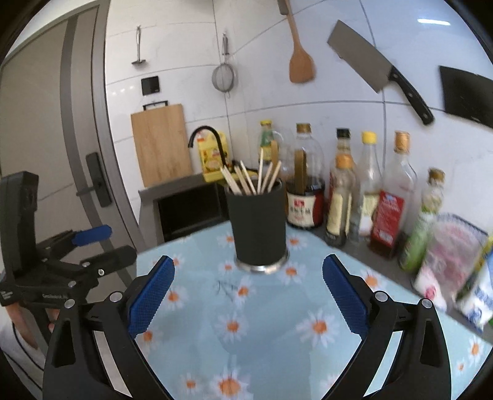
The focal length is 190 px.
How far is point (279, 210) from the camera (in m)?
0.321
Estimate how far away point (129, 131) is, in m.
0.716
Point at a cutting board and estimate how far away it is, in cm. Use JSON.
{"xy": [160, 134], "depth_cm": 77.4}
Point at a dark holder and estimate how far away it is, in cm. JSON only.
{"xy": [257, 218], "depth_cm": 31.0}
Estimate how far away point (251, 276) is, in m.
0.349
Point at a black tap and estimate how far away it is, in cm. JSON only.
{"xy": [208, 128], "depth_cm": 72.9}
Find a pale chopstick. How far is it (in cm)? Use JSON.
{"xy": [278, 167], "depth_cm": 35.6}
